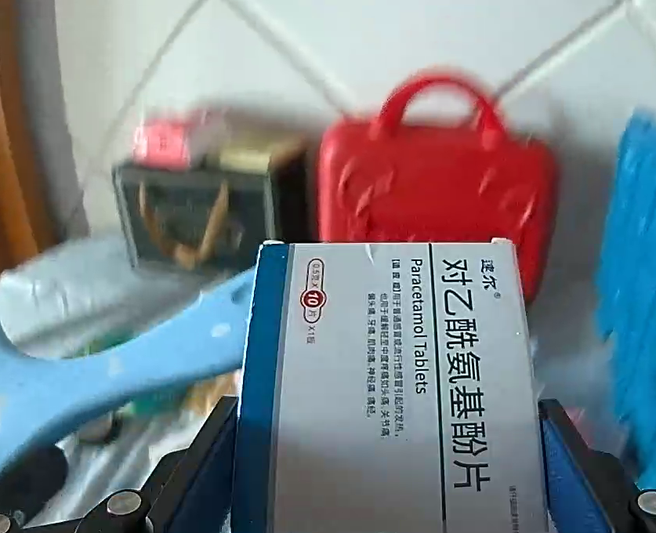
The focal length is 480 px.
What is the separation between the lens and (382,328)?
114 mm

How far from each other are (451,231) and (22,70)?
88.4cm

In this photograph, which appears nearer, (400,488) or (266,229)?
(400,488)

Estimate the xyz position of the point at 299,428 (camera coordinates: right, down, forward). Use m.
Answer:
(-0.007, 0.035, 0.102)

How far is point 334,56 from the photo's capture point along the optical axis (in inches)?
26.37

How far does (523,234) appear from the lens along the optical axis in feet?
1.905

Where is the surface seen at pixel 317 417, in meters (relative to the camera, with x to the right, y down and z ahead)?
(-0.003, 0.033, 0.104)

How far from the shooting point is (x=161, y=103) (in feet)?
2.508

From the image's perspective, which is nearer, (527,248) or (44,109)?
(527,248)

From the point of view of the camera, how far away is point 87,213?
3.021 feet

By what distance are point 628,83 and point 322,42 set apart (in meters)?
0.461

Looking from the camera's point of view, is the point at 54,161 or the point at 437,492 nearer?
the point at 437,492

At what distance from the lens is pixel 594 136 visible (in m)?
0.628

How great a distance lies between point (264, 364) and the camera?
0.368 feet

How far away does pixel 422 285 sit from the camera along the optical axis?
4.68 inches

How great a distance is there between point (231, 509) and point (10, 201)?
99.4 centimetres

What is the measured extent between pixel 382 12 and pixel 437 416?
664 millimetres
